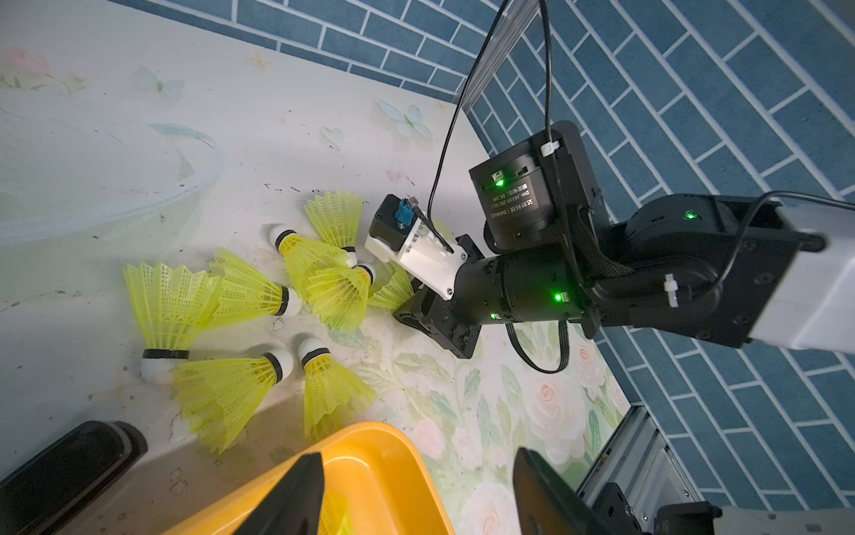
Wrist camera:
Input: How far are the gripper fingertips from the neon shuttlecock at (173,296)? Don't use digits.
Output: Twenty-one centimetres.
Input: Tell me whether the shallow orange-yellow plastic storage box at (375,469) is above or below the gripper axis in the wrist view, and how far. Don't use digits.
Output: Down seventeen centimetres.
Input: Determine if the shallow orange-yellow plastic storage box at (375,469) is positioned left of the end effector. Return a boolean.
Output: True
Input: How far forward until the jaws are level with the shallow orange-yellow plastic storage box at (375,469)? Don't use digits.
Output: Eleven centimetres.
